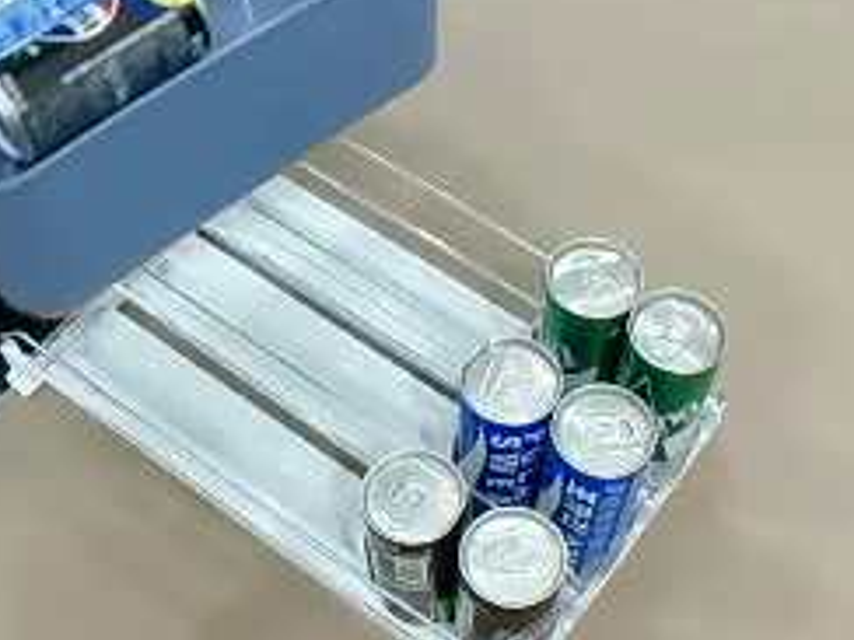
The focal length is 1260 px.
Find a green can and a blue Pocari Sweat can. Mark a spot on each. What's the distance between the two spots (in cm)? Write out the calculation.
Green can: at (593, 281), depth ≈ 64.6 cm
Blue Pocari Sweat can: at (509, 389), depth ≈ 61.6 cm
Gap in the image plane ≈ 7.5 cm
Depth gap = 64.6 - 61.6 = 3.0 cm
Distance = sqrt(gap in the image plane^2 + depth gap^2) = sqrt(7.5^2 + 3.0^2) = 8.1 cm
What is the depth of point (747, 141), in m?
0.865
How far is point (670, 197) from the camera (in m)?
0.843
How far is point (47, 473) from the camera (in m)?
0.763
